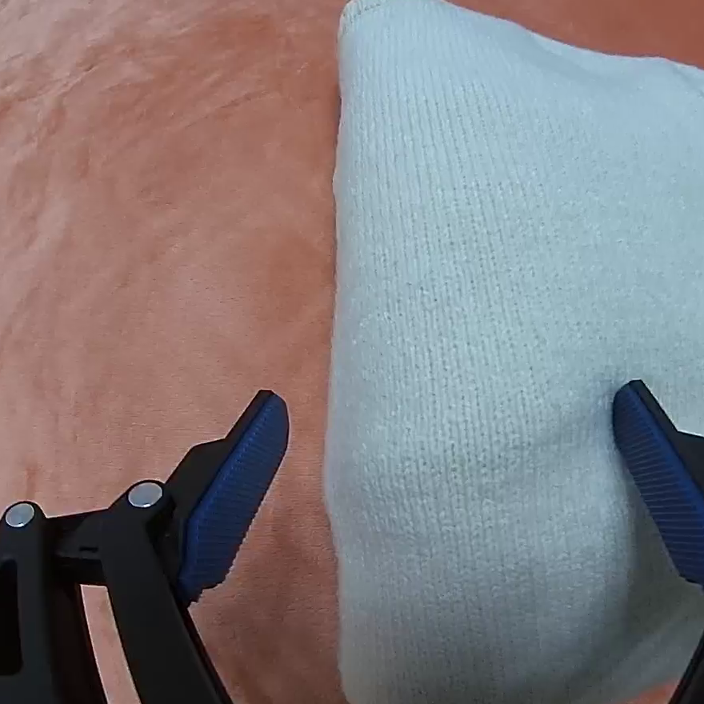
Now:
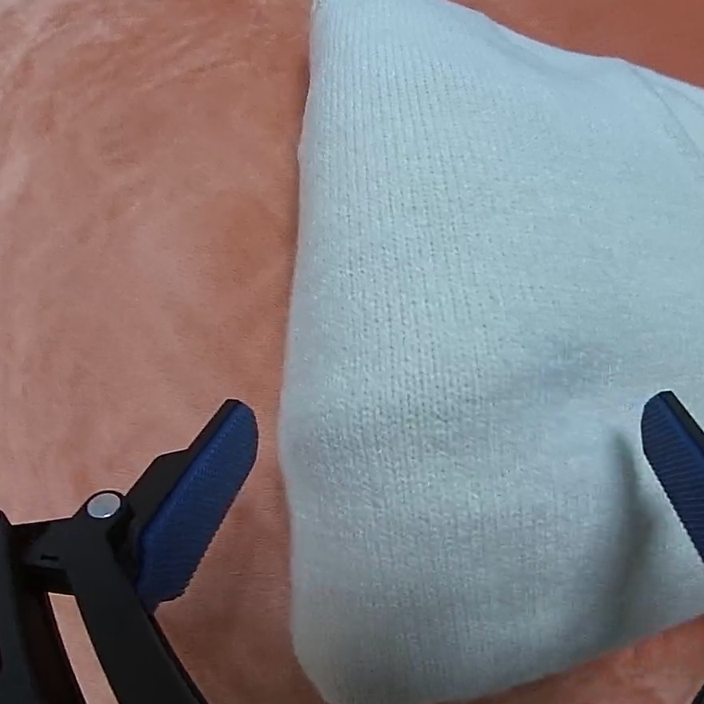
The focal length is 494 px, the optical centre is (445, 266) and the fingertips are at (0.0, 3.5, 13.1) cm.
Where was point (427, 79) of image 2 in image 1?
[459, 101]
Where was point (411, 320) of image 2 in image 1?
[453, 365]
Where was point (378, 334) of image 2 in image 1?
[419, 380]
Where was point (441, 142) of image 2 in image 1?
[476, 170]
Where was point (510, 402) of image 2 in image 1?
[558, 445]
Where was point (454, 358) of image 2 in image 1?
[500, 403]
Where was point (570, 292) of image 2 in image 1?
[618, 325]
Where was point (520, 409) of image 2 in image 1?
[568, 452]
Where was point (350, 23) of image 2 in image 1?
[377, 47]
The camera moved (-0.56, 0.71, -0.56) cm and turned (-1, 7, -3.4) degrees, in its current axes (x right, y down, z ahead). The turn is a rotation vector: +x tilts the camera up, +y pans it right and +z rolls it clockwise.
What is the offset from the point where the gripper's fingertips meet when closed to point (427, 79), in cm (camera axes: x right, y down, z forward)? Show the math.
In image 1: (459, 101)
Lens distortion: too large to triangulate
Estimated depth ≈ 16.4 cm
Right of the camera ≈ -0.6 cm
Down from the camera ≈ -6.5 cm
From the fingertips = (right, down, depth) − fingertips = (-0.6, -6.5, 16.4) − (0.0, 3.5, 13.1) = (-0.6, -10.0, 3.3) cm
Is that point where the fingertips would close? no
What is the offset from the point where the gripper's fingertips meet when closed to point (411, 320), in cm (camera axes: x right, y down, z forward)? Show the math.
In image 1: (453, 365)
Lens distortion: small
Corrected for the turn = (453, 365) rotated by (1, -7, 3.4) degrees = (387, 355)
Disparity in y = 355 − 320 = 35 px
Pixels from centre = 355 − 266 = 89 px
Depth = (focal length × move down − pixels from centre × move ahead) / disparity = (494 × 0.71 − 89 × (-0.56)) / 35 = (350.74 − (-49.84)) / 35 = 400.58 / 35 = 11.4 cm
Right of the camera = (x − centre x) × depth / focal length = (411 − 445) × 11.4 / 494 = -0.8 cm
Down from the camera = (y − centre y) × depth / focal length = (320 − 266) × 11.4 / 494 = 1.2 cm
From the fingertips = (right, down, depth) − fingertips = (-0.8, 1.2, 11.4) − (0.0, 3.5, 13.1) = (-0.8, -2.3, -1.7) cm
Is that point where the fingertips would close? no
